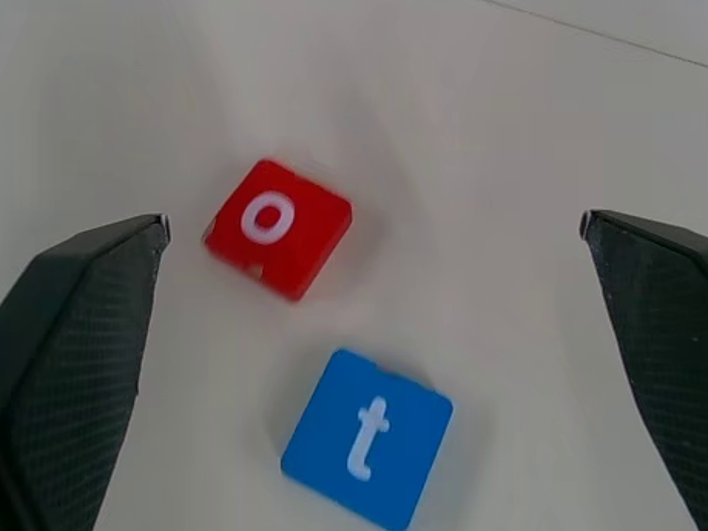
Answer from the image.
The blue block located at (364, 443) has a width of 3 cm.
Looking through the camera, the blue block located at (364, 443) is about 14 cm away.
